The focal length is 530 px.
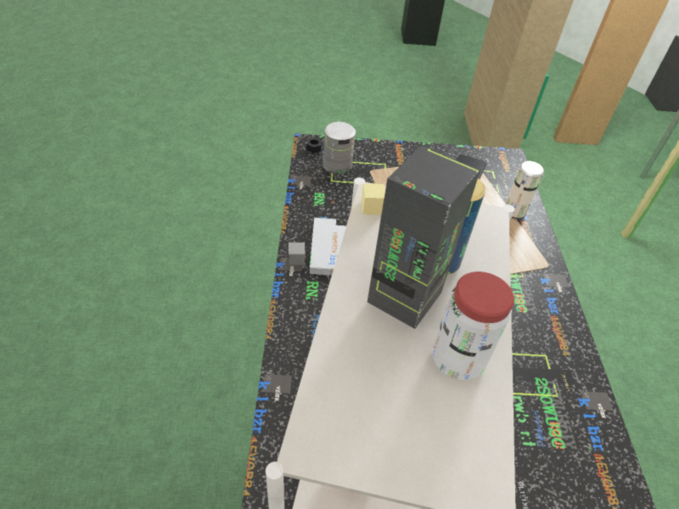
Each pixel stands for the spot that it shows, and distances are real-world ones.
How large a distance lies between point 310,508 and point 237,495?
92.3 cm

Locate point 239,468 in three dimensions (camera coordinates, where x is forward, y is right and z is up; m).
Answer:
(1.648, -0.308, -0.661)

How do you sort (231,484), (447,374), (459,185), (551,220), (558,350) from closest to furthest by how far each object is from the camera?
(459,185) → (447,374) → (558,350) → (231,484) → (551,220)

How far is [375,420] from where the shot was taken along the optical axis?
21.83 inches

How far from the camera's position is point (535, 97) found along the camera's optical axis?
2477 mm

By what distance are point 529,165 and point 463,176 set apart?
73.3 cm

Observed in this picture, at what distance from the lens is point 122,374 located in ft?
6.050

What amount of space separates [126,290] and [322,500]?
155.6cm

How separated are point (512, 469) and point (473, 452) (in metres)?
0.040

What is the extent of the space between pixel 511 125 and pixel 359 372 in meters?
2.282

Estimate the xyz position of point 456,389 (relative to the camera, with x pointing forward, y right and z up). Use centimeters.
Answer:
(58.5, 12.8, -14.8)

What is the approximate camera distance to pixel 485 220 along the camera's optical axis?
30.80 inches

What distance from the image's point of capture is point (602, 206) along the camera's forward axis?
8.711 feet

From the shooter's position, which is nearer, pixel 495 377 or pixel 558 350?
pixel 495 377

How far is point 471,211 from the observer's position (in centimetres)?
62.0

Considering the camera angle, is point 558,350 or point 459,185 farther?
point 558,350

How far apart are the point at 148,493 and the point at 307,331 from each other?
0.950 m

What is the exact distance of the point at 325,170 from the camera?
1350 mm

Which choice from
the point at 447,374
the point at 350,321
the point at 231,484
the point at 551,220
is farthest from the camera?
the point at 551,220

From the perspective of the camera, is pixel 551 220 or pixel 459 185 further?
pixel 551 220

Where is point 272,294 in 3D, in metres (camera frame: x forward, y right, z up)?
(1.060, -0.132, -0.080)

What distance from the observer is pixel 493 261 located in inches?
28.56

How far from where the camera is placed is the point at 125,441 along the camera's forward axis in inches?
66.26
